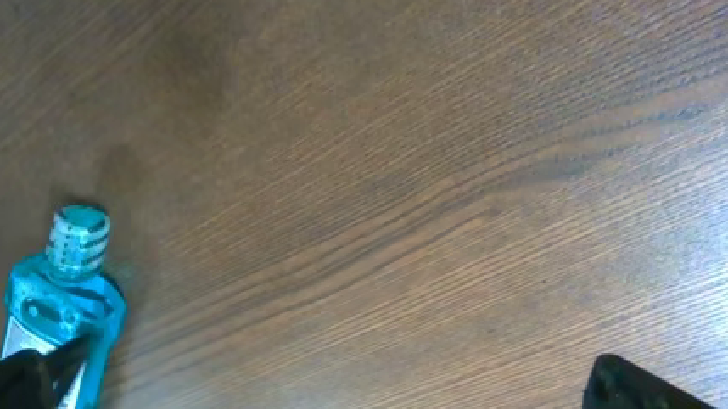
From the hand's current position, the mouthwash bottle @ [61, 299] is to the left.
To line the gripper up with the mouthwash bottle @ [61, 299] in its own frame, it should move 5.8in to the left and 4.8in down.
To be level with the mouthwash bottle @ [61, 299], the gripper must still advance 7.3in.
